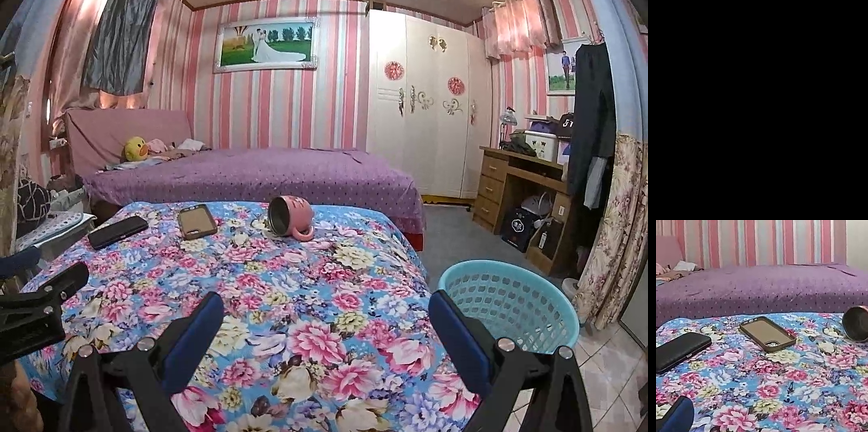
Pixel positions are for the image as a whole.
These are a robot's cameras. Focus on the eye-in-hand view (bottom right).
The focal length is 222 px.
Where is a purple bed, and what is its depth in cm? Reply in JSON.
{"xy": [755, 290], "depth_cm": 116.3}
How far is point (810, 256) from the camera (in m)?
2.969
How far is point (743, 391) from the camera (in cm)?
32.6
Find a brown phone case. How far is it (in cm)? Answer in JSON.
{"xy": [767, 334], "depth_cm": 50.8}
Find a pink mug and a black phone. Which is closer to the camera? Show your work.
Pink mug: pixel (862, 324), depth ≈ 46.1 cm
Black phone: pixel (676, 352), depth ≈ 41.1 cm
Compare the depths: 41.1 < 46.1
Answer: black phone
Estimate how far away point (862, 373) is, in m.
0.359
